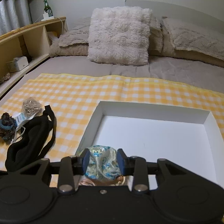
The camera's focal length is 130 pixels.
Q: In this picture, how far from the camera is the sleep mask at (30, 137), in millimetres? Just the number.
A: 302
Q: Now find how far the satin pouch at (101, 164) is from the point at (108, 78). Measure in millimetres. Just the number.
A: 395
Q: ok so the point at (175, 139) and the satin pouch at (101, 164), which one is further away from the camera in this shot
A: point at (175, 139)
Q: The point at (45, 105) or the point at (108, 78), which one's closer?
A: point at (45, 105)
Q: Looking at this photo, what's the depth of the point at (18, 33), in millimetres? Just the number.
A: 503
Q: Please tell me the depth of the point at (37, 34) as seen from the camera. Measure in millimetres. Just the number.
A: 742
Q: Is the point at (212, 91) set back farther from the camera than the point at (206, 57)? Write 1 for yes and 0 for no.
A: 0
